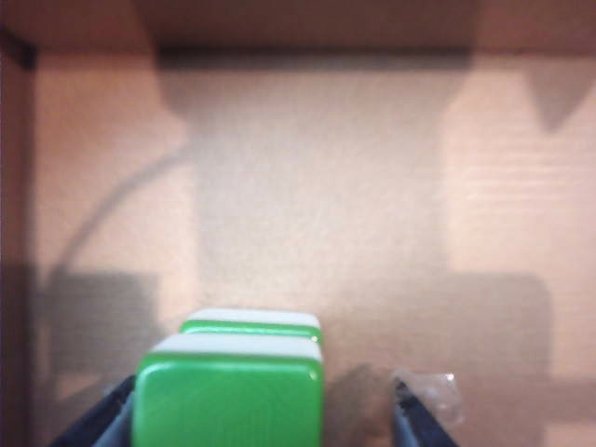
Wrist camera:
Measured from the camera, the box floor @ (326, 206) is 112 millimeters away.
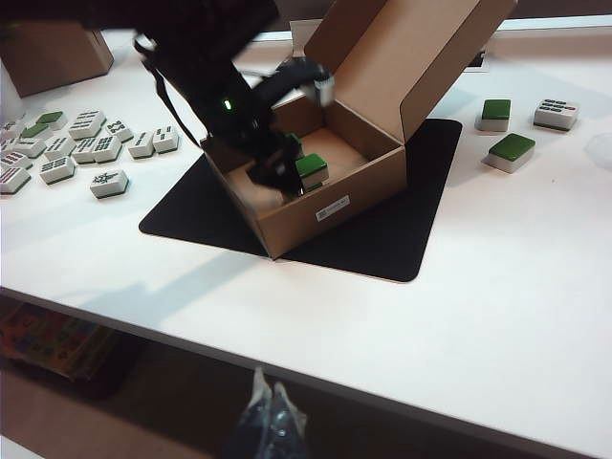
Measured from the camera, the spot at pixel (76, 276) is 526 millimeters away.
